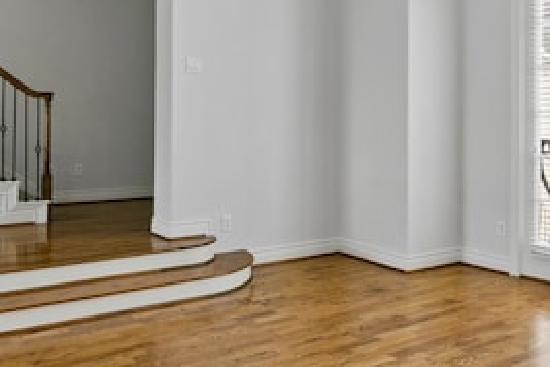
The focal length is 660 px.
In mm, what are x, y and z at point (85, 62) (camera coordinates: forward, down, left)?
(7501, -1384, 2131)

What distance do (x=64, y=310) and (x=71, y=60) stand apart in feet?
13.3

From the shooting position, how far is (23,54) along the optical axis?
7158 millimetres

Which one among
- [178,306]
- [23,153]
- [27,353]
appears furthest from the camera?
[23,153]

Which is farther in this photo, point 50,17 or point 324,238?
point 50,17

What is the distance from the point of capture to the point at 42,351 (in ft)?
12.0

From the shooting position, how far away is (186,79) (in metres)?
5.08

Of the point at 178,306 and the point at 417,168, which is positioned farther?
the point at 417,168

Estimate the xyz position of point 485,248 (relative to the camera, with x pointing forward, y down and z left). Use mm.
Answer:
(5385, 517, -1725)

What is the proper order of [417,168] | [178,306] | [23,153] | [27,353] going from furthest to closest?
[23,153] > [417,168] > [178,306] > [27,353]

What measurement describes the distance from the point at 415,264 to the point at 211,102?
208 centimetres

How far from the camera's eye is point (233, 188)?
17.7 feet

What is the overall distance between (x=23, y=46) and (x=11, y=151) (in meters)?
1.13

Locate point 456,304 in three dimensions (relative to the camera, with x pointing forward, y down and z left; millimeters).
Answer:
(4409, 784, -1207)

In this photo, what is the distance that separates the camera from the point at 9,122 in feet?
23.3

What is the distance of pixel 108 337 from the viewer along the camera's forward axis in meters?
3.87

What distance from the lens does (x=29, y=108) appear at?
7.16 m

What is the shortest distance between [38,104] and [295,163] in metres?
3.19

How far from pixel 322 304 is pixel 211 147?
5.17ft

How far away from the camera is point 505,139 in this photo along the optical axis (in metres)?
5.07

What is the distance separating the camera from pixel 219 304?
448cm

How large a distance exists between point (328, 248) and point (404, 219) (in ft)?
2.95

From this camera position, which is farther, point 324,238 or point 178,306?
point 324,238
